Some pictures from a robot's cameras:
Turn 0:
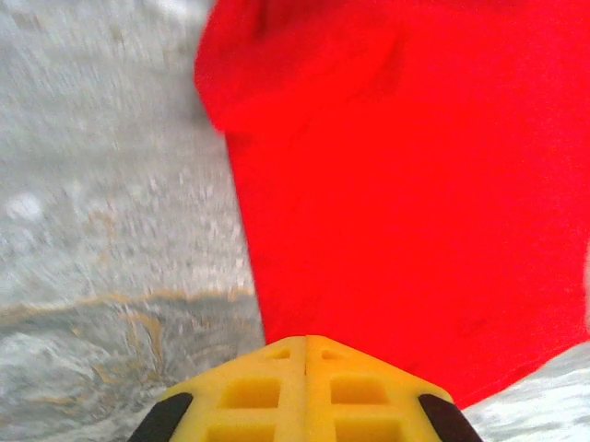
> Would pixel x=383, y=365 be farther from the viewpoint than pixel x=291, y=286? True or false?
False
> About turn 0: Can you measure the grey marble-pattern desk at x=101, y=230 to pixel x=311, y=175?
About 0.085 meters
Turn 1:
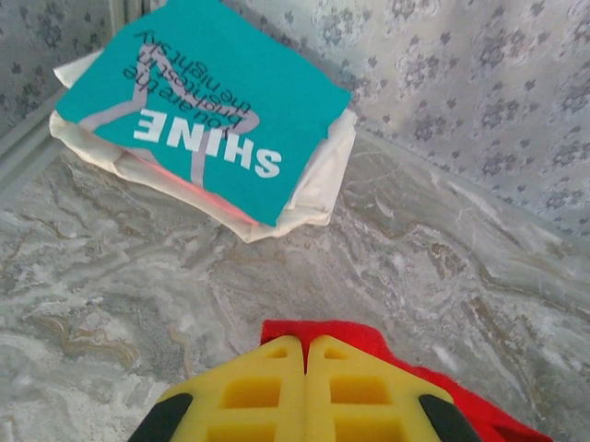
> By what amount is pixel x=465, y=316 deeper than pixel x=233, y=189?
About 0.067 meters
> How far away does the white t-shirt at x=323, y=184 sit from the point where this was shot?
About 0.413 meters
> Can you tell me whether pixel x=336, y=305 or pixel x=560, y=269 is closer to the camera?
Pixel x=336, y=305
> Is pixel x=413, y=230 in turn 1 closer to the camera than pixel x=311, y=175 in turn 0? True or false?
False
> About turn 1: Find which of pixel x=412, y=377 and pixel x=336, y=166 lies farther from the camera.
Pixel x=336, y=166
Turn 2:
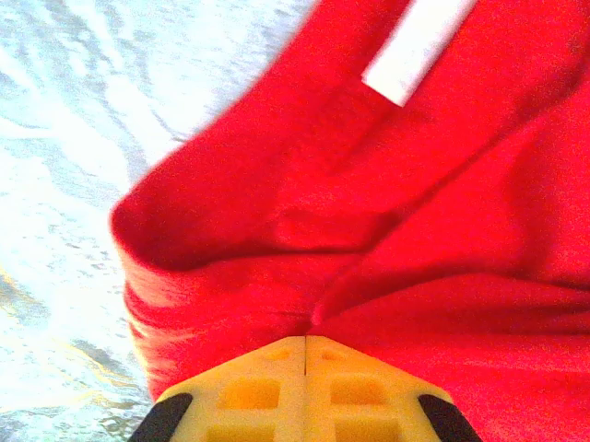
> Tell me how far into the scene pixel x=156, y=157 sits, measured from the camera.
About 0.098 meters
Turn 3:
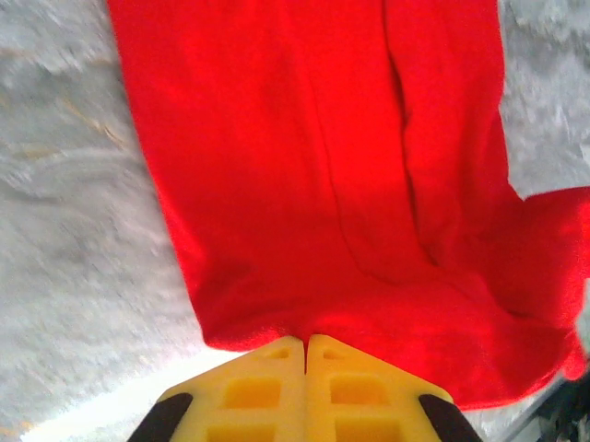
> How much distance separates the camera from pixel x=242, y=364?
About 0.074 meters
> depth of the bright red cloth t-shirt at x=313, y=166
About 0.189 meters
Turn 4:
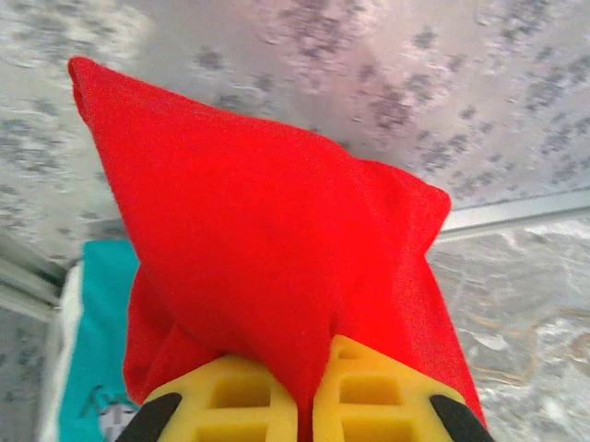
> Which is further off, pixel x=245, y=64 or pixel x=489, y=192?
Pixel x=489, y=192
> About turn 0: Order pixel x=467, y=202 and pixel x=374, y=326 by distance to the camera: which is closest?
Pixel x=374, y=326
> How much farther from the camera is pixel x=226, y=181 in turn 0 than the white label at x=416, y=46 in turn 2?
0.070 meters
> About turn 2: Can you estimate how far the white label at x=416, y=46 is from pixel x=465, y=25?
About 0.012 meters
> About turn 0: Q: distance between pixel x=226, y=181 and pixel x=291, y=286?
About 0.052 meters
